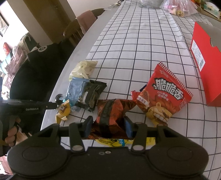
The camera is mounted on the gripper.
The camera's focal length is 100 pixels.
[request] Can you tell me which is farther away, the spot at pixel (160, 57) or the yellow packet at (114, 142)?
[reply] spot at pixel (160, 57)
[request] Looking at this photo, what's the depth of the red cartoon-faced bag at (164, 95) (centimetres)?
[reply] 15.9
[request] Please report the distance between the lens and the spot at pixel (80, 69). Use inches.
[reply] 9.9
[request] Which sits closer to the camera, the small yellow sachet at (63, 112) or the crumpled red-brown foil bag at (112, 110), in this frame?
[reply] crumpled red-brown foil bag
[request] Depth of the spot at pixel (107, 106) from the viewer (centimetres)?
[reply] 13.5
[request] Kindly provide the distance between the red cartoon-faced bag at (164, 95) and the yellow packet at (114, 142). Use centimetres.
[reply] 11.6
